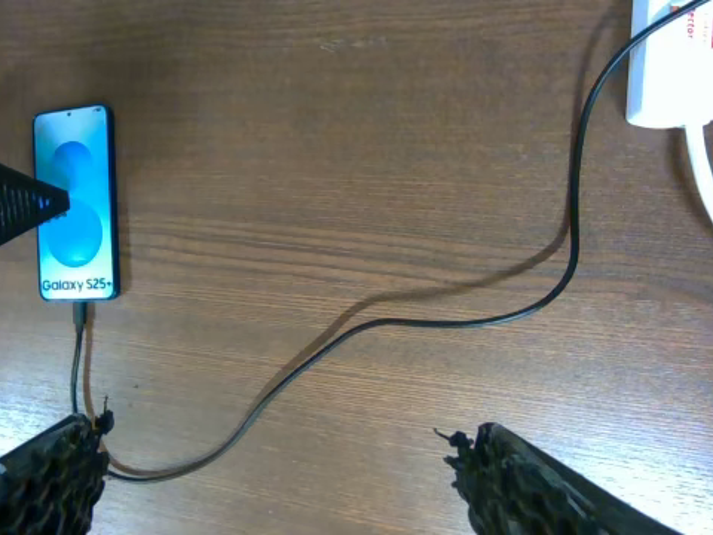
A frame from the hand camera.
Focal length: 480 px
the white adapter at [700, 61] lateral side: right
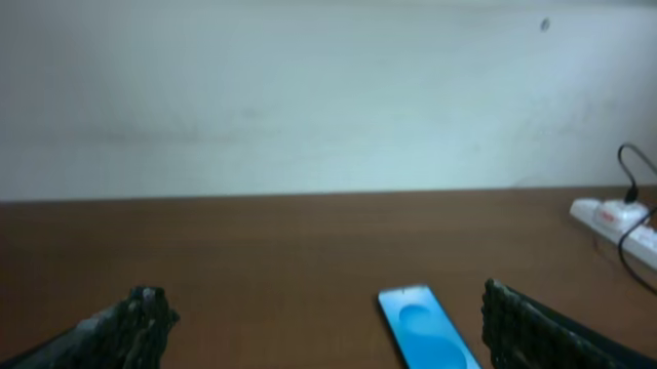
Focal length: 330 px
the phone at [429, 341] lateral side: right
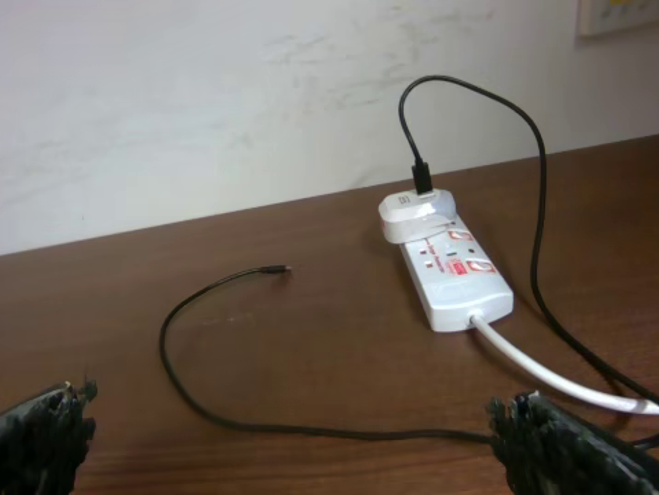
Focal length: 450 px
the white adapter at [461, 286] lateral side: right
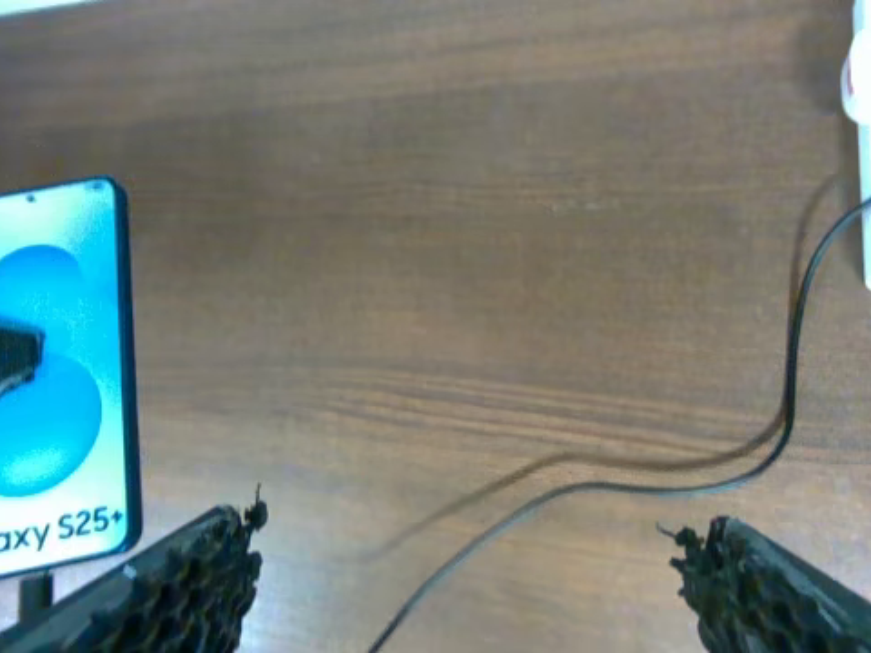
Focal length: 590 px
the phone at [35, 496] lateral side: left
